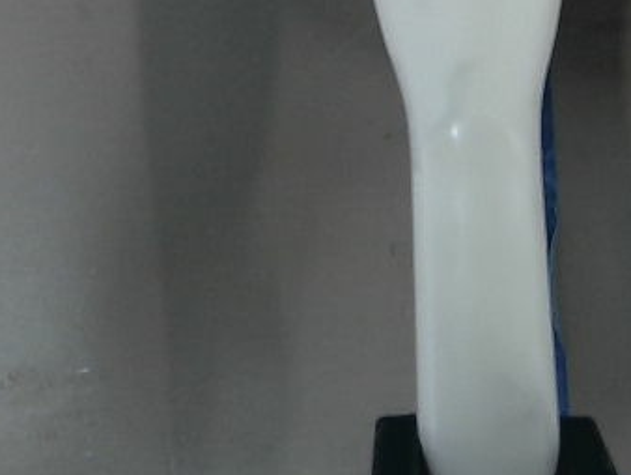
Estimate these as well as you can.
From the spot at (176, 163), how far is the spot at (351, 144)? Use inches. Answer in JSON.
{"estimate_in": 1.7}
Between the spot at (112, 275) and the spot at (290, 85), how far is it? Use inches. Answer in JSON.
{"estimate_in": 2.5}
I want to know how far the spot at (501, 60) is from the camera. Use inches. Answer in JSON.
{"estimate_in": 5.6}
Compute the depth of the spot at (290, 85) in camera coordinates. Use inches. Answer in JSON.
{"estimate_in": 8.4}
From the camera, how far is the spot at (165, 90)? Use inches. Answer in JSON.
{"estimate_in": 8.5}
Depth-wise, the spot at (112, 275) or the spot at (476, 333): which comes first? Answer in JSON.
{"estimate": "spot at (476, 333)"}
